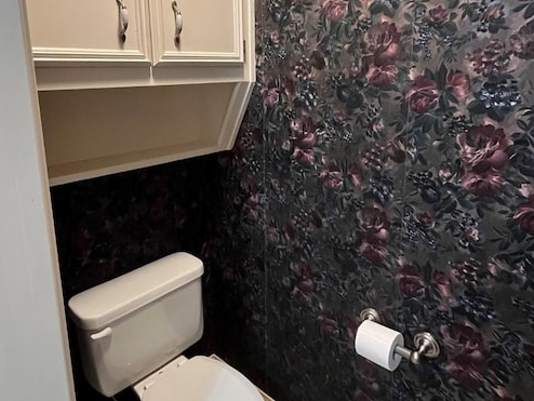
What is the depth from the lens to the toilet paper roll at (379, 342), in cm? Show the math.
Opposite edges: (355, 336), (401, 357)
Physical size across the view ≈ 15.2 cm
Size in the image = √((401 - 355)² + (357 - 336)²) = 51 px
Focal length ≈ 390 px
Distance = focal length × physical size / size in the image = 390 × 15.2 / 51 = 116.2 cm
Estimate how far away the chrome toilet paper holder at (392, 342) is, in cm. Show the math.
Opposite edges: (359, 323), (438, 356)
Physical size across the view ≈ 24.6 cm
Size in the image = √((438 - 359)² + (356 - 323)²) = 86 px
Distance = focal length × physical size / size in the image = 390 × 24.6 / 86 = 111.6 cm
